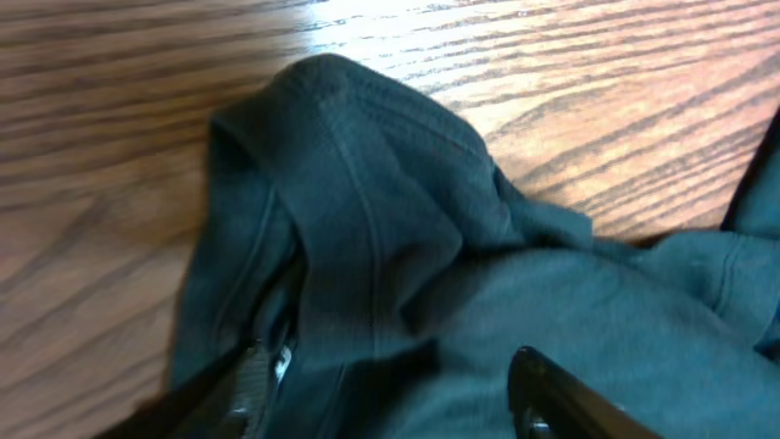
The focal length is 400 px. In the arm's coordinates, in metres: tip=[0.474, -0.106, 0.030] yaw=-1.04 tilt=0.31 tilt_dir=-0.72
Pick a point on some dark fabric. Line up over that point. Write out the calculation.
Dark fabric: pixel (383, 261)
Spot straight below the gripper: (364, 306)
Error right in the image ~ 0.006 m
Error up in the image ~ 0.014 m
Image right, in the arm's axes = (cos(yaw), sin(yaw)) = (cos(-1.04), sin(-1.04)) = (0.506, -0.862)
Image up, in the arm's axes = (-sin(yaw), cos(yaw)) = (0.862, 0.506)
Move = error right * image right + error up * image up = 0.006 * (0.506, -0.862) + 0.014 * (0.862, 0.506) = (0.015, 0.002) m
New position = tip + move = (0.474, -0.106) + (0.015, 0.002) = (0.489, -0.104) m
Distance to move = sqrt(0.015**2 + 0.002**2) = 0.015 m
Already lined up (within 0.02 m)? 0.015 < 0.02, so yes
